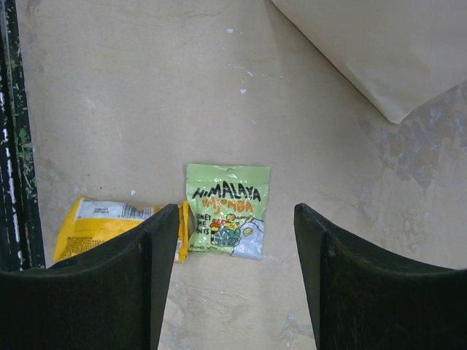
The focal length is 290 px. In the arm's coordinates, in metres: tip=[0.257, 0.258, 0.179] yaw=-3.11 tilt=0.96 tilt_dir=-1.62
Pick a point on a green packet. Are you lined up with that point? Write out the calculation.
Green packet: at (228, 196)
Where the gripper would land if lowered vertically: (221, 202)
Gap right in the picture ≈ 0.006 m
Gap up in the picture ≈ 0.007 m
Picture right, in the arm's axes = (cos(yaw), sin(yaw)) = (cos(-3.11), sin(-3.11)) = (-1.000, -0.032)
Picture up, in the arm's axes = (-sin(yaw), cos(yaw)) = (0.032, -1.000)
Move = gap right * picture right + gap up * picture up = 0.006 * (-1.000, -0.032) + 0.007 * (0.032, -1.000) = (-0.006, -0.007) m
New position = tip + move = (0.257, 0.258) + (-0.006, -0.007) = (0.251, 0.251) m
Length of the move = sqrt((-0.006)^2 + (-0.007)^2) = 0.009 m
Lined up (within 0.02 m)? 0.009 < 0.02, so yes
